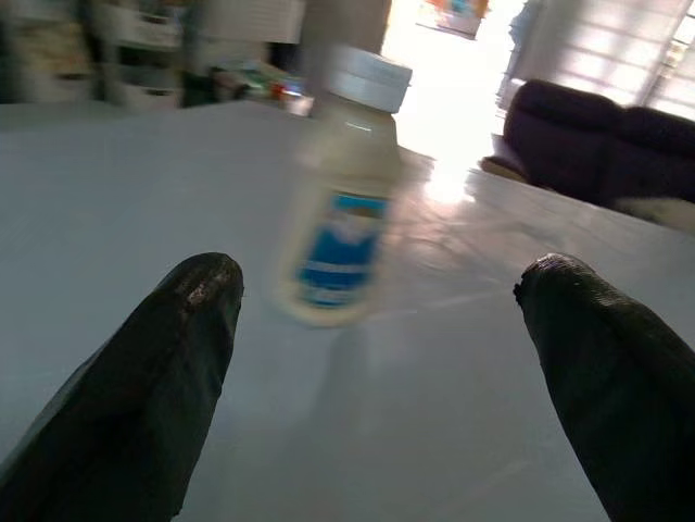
[request] Can u tell how long the white cap is
Use centimeters. Tell me briefly.
[reply] Maybe 3.5cm.
[request] What's the distance from my viewpoint to the white cap, in centimeters? Tell me briefly.
[reply] Roughly 18.9cm from the viewpoint.
